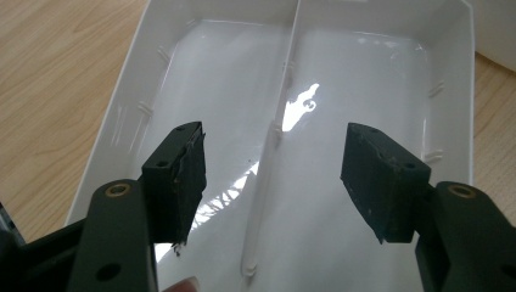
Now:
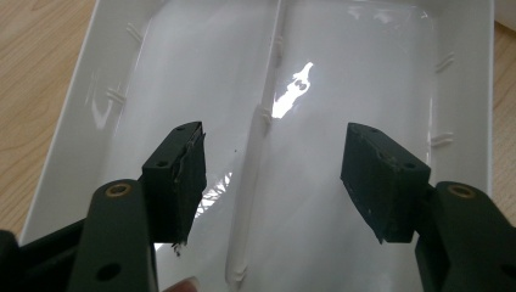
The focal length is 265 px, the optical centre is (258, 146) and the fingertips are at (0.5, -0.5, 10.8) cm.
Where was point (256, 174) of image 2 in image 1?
[267, 182]
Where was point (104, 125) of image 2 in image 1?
[134, 134]
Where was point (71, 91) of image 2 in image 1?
[111, 103]
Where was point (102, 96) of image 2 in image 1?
[134, 108]
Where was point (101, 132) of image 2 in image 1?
[131, 140]
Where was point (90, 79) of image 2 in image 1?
[125, 92]
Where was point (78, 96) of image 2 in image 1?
[115, 106]
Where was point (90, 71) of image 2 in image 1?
[127, 86]
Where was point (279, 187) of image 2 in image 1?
[288, 194]
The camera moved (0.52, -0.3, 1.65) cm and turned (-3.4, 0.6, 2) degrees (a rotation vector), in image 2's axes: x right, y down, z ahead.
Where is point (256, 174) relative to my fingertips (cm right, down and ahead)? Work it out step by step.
Match in image 1: (267, 182)
Lens distortion: small
With the camera's turn undone = (267, 182) rotated by (3.4, -0.6, -2) degrees = (265, 166)
Disparity in x = 265 - 256 = 9 px, too small to triangulate
Depth ≈ 13.2 cm
Right of the camera = (x - centre x) * depth / focal length = (256 - 258) * 13.2 / 265 = -0.1 cm
Down from the camera = (y - centre y) * depth / focal length = (174 - 146) * 13.2 / 265 = 1.4 cm
Offset = (right, down, depth) - fingertips = (-0.1, 1.4, 13.2) - (0.5, -0.5, 10.8) = (-0.6, 1.9, 2.4) cm
Between the fingers? no
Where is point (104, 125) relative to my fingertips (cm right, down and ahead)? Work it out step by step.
Match in image 1: (134, 134)
Lens distortion: small
With the camera's turn undone = (134, 134) rotated by (3.4, -0.6, -2) degrees = (129, 123)
Disparity in x = 129 - 104 = 25 px
Pixels from centre = 129 - 258 = -129 px
Depth = (focal length * move right - pixels from centre * move ahead) / disparity = (265 * 0.52 - (-129) * 1.65) / 25 = (137.8 - (-212.85)) / 25 = 350.65 / 25 = 14.0 cm
Right of the camera = (x - centre x) * depth / focal length = (104 - 258) * 14.0 / 265 = -8.1 cm
Down from the camera = (y - centre y) * depth / focal length = (125 - 146) * 14.0 / 265 = -1.1 cm
Offset = (right, down, depth) - fingertips = (-8.1, -1.1, 14.0) - (0.5, -0.5, 10.8) = (-8.6, -0.6, 3.2) cm
Between the fingers? no
